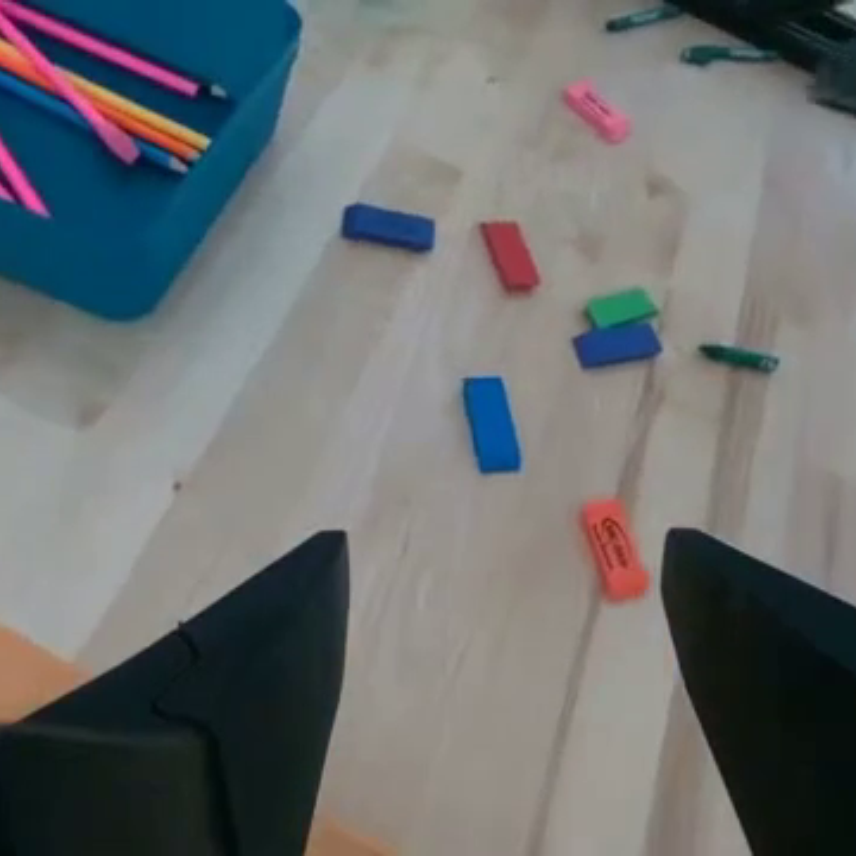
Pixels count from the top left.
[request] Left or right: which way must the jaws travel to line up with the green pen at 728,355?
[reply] Should be right.
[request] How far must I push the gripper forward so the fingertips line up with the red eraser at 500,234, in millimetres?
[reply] Approximately 357 millimetres.
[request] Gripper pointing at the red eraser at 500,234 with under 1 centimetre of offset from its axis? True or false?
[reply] False
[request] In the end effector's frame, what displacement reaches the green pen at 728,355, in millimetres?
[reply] It's 155 millimetres right, 53 millimetres down and 337 millimetres forward in the gripper's frame.
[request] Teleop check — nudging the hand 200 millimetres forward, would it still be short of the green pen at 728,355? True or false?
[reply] True
